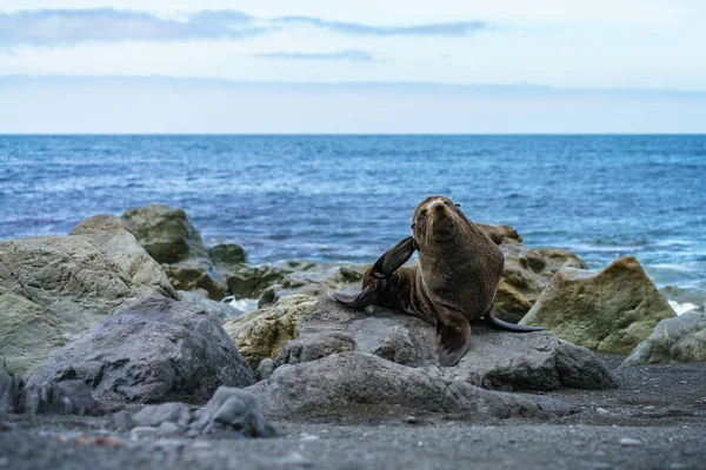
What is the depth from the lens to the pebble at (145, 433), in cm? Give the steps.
Opposite edges: (129, 433), (155, 433)
Physical span across the view ≈ 14.4 cm
Span in pixels = 155 - 129 = 26 px
Focal length ≈ 890 px
Depth = focal length * physical span / span in pixels = 890 * 14.4 / 26 = 492.9 cm
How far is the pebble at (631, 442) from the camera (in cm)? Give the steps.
Opposite edges: (618, 441), (642, 442)
Physical span across the view ≈ 13.6 cm
Span in pixels = sqrt((642 - 618)^2 + (442 - 441)^2) = 24 px
Depth = focal length * physical span / span in pixels = 890 * 13.6 / 24 = 504.3 cm
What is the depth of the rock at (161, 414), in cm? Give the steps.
Opposite edges: (132, 415), (191, 413)
Physical span across the view ≈ 35.1 cm
Span in pixels = sqrt((191 - 132)^2 + (415 - 413)^2) = 59 px
Depth = focal length * physical span / span in pixels = 890 * 35.1 / 59 = 529.5 cm
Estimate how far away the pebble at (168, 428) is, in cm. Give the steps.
Opposite edges: (157, 428), (179, 428)
Physical span across the view ≈ 12.4 cm
Span in pixels = 179 - 157 = 22 px
Depth = focal length * physical span / span in pixels = 890 * 12.4 / 22 = 501.6 cm
